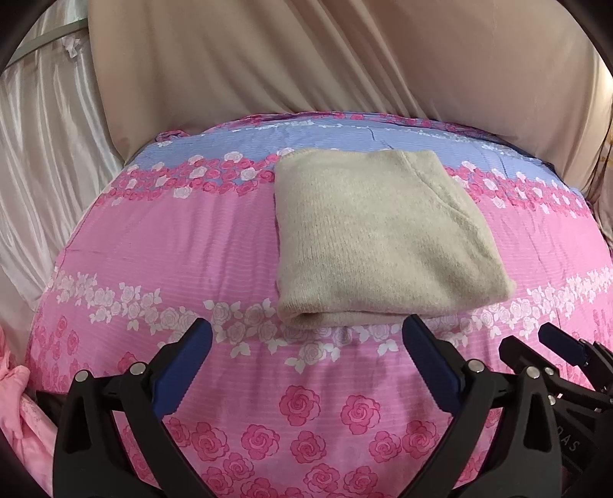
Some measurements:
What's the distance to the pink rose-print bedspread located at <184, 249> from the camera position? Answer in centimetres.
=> 26.4 centimetres
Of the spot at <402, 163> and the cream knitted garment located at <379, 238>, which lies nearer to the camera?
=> The cream knitted garment located at <379, 238>
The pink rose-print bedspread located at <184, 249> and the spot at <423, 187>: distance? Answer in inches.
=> 11.5 inches
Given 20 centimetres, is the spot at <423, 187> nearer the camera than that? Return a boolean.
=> False
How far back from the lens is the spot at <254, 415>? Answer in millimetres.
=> 165 millimetres
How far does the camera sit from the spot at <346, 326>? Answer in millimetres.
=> 216 millimetres
